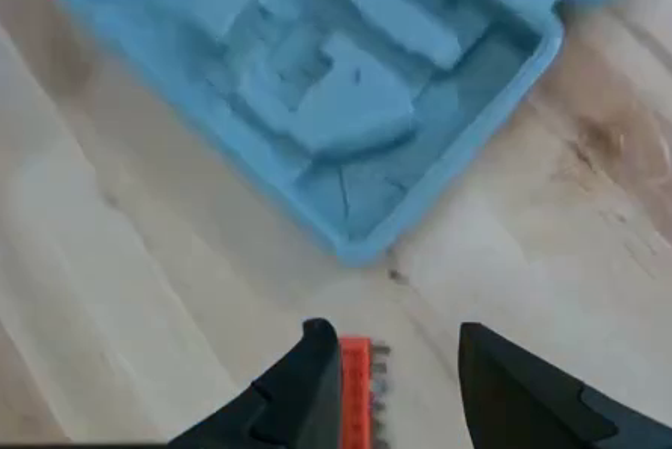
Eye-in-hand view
Looking down the gripper's axis, the fingertips are behind the small orange block at (357, 398) by 7.0 cm.
Horizontally, the small orange block at (357, 398) is offset from the gripper to the left.
Measured in the wrist cam image, the small orange block at (357, 398)'s vertical distance from the end effector's aim line is 6.5 cm down.
